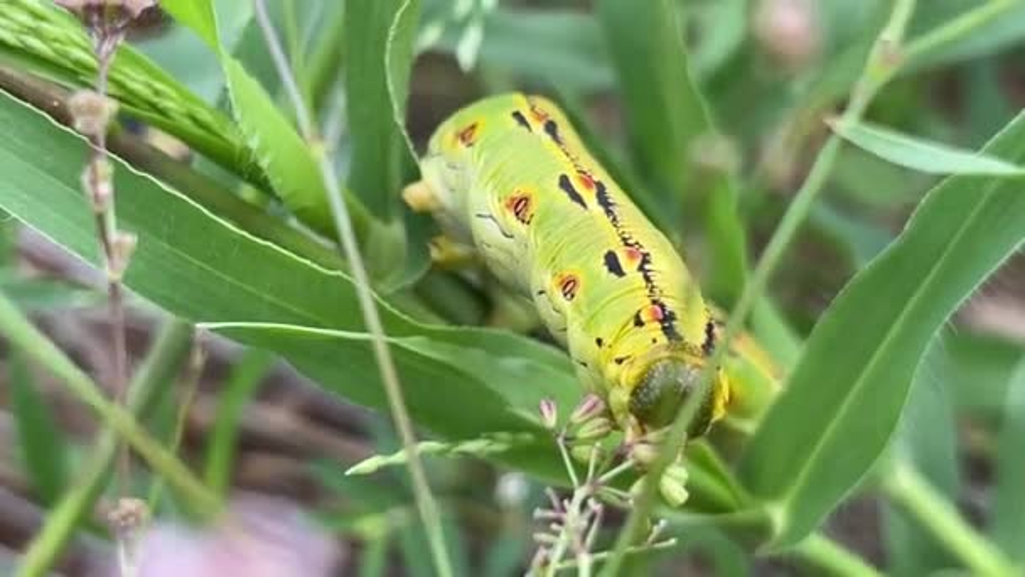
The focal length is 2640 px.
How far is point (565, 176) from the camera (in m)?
0.387
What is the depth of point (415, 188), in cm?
40.4
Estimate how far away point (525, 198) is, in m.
0.385
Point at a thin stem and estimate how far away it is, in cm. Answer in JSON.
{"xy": [108, 223], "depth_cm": 29.8}
